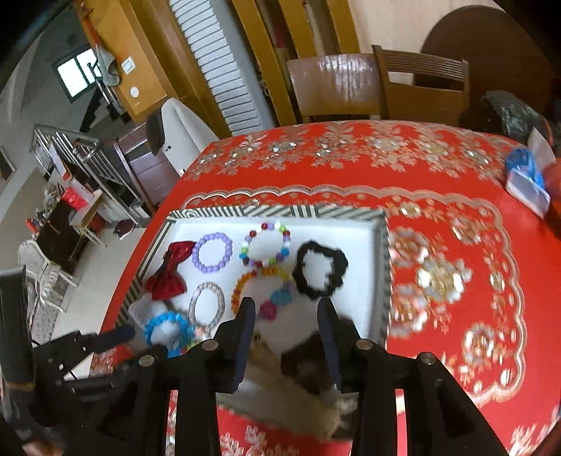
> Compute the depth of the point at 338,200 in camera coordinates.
287 millimetres
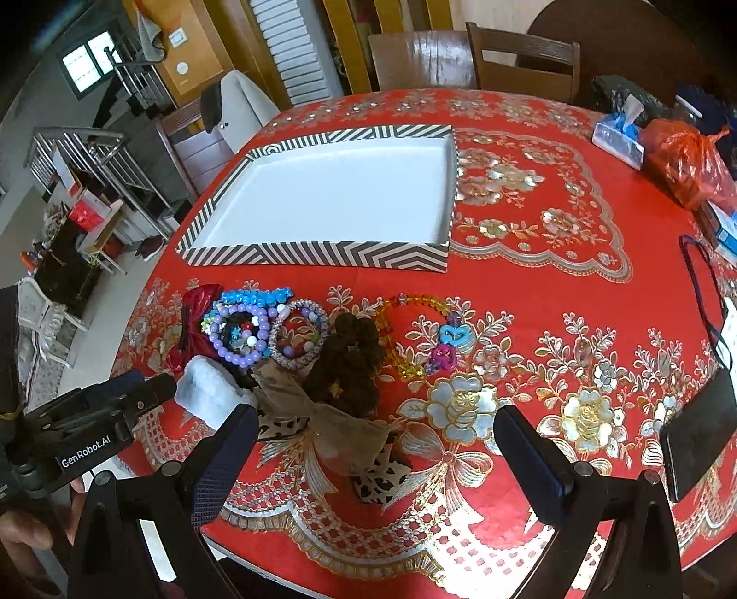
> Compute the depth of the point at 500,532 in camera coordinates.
139 millimetres
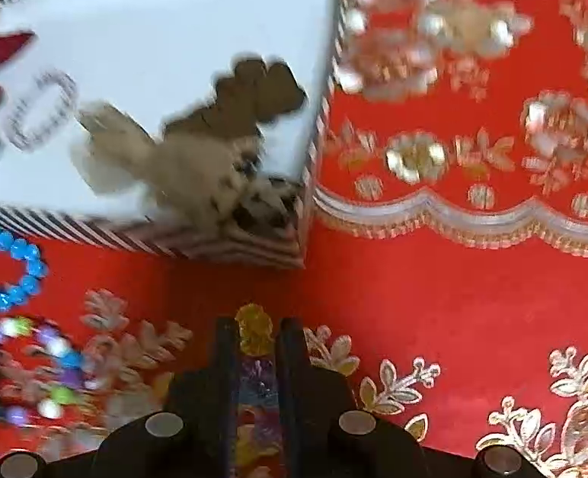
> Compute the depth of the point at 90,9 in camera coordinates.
315 millimetres
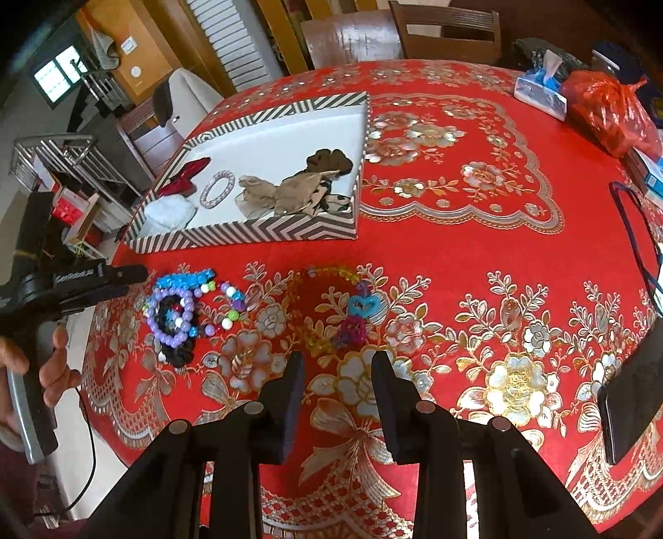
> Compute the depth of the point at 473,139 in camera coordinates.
229 millimetres
